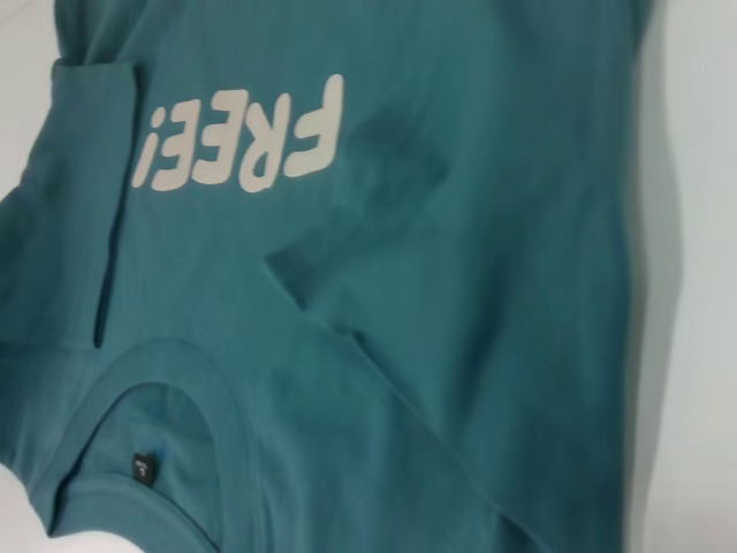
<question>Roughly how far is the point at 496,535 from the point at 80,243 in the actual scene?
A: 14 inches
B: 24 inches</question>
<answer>A</answer>
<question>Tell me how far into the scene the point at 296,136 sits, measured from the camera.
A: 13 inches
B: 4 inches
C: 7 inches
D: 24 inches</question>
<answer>A</answer>
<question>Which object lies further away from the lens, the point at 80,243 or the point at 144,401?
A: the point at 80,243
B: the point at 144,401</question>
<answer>A</answer>
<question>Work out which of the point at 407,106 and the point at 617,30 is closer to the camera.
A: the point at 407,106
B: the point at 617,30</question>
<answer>B</answer>
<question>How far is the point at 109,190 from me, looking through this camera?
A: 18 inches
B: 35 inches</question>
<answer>A</answer>
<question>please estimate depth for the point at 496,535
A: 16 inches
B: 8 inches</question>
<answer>B</answer>
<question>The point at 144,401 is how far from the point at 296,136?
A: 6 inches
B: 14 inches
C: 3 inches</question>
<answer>A</answer>
